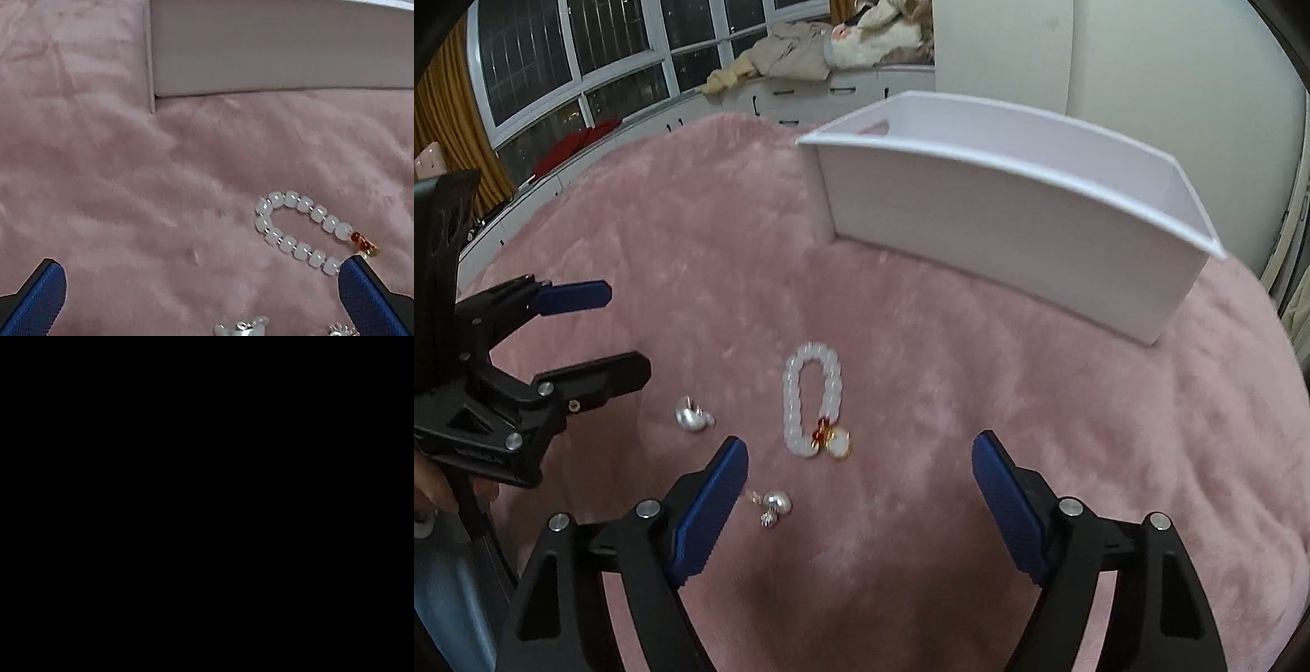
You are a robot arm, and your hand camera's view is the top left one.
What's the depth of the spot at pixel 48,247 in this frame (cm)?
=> 18.3
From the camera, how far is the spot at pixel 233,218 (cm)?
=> 21.3
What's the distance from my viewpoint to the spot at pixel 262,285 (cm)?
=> 18.6
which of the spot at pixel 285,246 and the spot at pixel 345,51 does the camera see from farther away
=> spot at pixel 345,51
